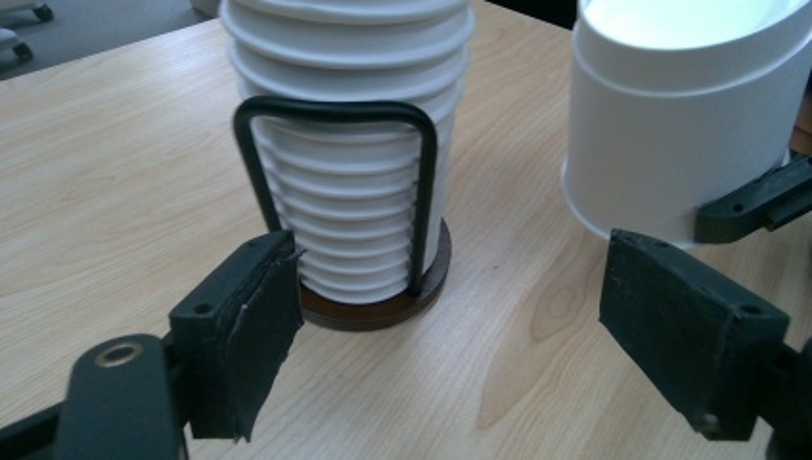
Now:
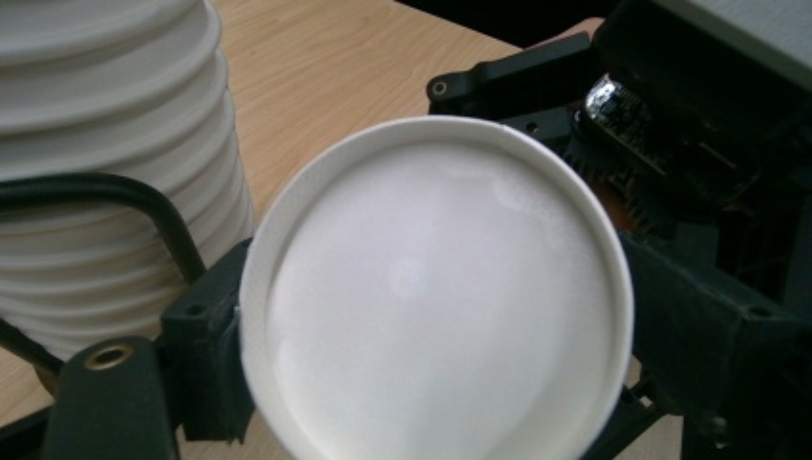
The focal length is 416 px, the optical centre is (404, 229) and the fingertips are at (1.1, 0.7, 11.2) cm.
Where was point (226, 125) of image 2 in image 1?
[460, 89]
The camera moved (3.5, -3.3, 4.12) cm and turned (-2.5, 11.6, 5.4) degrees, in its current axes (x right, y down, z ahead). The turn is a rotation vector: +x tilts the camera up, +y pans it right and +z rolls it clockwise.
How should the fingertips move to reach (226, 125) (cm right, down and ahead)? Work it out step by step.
In image 1: (460, 89)
Lens distortion: small
Corrected for the turn = (460, 89) rotated by (2.5, -11.6, -5.4) degrees = (361, 68)
Disparity in x = 361 − 226 = 135 px
Pixels from centre = 361 − 404 = -43 px
Depth = (focal length × move right − pixels from centre × move ahead) ÷ disparity = (416 × 3.5 − (-43) × 4.12) ÷ 135 = (1456 − (-177.16)) ÷ 135 = 1633.16 ÷ 135 = 12.1 cm
Right of the camera = (x − centre x) × depth ÷ focal length = (226 − 404) × 12.1 ÷ 416 = -5.2 cm
Down from the camera = (y − centre y) × depth ÷ focal length = (125 − 229) × 12.1 ÷ 416 = -3.0 cm
Offset = (right, down, depth) − fingertips = (-5.2, -3.0, 12.1) − (1.1, 0.7, 11.2) = (-6.3, -3.7, 0.9) cm
If I closed now, would that point be between the fingertips? no
